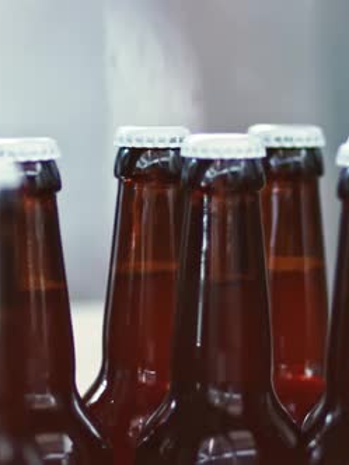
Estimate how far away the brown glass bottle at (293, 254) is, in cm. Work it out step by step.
Edge pixels: (271, 124), (301, 422)
True size ≈ 12.3 cm
Size in the image = sqrt((301 - 271)^2 + (422 - 124)^2) = 300 px
Focal length ≈ 1930 px
Depth = focal length * true size / size in the image = 1930 * 12.3 / 300 = 79.1 cm
